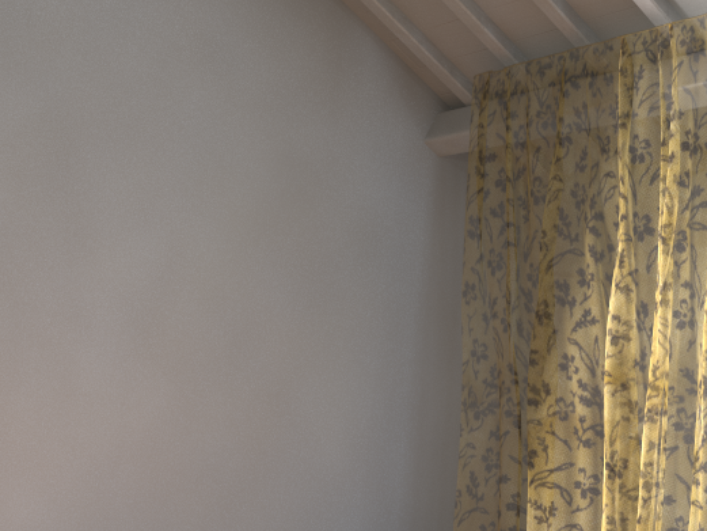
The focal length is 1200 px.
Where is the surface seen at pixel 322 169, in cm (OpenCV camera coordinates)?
(-15, -45, 564)

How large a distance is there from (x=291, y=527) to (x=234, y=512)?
313 mm

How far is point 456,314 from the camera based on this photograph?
6102 millimetres

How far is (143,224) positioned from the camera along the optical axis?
506 cm

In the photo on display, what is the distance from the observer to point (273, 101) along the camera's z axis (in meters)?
5.50

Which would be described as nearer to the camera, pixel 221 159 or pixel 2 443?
pixel 2 443

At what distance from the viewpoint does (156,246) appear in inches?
201

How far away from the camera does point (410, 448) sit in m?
5.88

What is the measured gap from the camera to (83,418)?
4856 mm

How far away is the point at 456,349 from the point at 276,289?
112cm

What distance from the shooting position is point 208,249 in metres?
5.25

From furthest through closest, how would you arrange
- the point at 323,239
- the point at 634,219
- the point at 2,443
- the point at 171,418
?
the point at 634,219 → the point at 323,239 → the point at 171,418 → the point at 2,443

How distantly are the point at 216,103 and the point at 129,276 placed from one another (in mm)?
884

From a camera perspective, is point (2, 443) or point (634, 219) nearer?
point (2, 443)

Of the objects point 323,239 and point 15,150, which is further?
point 323,239

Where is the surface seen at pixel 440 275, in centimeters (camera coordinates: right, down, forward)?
(43, 5, 605)

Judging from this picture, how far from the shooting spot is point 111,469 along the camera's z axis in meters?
4.92

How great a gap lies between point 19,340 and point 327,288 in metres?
1.52

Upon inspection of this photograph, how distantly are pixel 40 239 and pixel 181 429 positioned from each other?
40.0 inches

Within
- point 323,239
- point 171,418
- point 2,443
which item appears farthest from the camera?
point 323,239

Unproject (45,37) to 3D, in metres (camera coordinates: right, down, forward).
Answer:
(-1.26, -0.93, 4.83)

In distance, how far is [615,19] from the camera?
5024 mm

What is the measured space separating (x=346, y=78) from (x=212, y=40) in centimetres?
75
